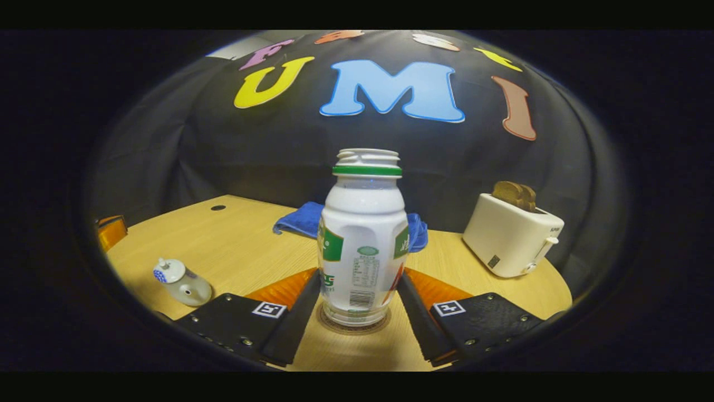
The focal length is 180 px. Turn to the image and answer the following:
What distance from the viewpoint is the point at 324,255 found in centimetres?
11.3

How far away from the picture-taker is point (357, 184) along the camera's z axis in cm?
9.9

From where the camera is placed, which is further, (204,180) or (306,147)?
(204,180)

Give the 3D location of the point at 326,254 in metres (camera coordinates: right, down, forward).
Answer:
(-0.016, 0.025, 0.111)

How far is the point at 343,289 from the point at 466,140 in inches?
18.06

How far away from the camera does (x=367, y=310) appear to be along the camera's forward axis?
121 mm

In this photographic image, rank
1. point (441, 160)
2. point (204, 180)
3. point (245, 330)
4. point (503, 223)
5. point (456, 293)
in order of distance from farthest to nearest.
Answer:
point (204, 180)
point (441, 160)
point (503, 223)
point (456, 293)
point (245, 330)

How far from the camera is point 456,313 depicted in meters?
0.066

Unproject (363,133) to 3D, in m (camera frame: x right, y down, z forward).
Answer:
(0.028, -0.246, 0.422)

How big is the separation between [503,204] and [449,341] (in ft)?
0.964

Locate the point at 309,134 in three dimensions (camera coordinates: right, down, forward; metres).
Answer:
(-0.119, -0.268, 0.457)

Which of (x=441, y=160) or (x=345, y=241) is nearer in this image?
(x=345, y=241)

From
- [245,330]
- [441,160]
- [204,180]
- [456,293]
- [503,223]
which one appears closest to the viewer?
[245,330]

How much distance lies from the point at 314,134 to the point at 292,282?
0.466 meters

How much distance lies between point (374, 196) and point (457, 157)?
40.6cm

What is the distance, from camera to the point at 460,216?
0.436 m

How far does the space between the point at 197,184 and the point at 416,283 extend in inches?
40.62

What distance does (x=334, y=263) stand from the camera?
108 mm

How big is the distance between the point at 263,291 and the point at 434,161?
0.451 m

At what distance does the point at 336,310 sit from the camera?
5.05 inches

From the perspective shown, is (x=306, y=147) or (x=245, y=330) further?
(x=306, y=147)

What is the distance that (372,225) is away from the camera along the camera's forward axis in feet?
0.313

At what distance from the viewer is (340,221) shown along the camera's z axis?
0.324ft
